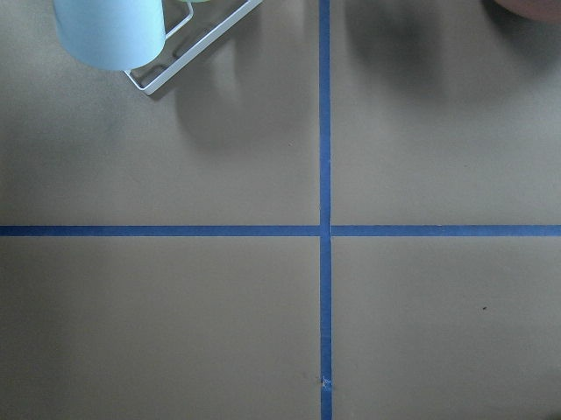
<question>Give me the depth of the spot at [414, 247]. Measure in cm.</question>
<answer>35.7 centimeters.</answer>
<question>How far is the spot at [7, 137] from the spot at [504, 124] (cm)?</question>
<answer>45.9 centimeters.</answer>
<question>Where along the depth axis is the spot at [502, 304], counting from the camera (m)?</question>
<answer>0.350 meters.</answer>
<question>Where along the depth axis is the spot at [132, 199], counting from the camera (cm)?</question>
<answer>37.7 centimeters.</answer>
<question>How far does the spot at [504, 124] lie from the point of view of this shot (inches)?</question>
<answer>14.1 inches.</answer>
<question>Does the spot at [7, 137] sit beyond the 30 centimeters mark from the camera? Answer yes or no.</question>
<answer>Yes.</answer>
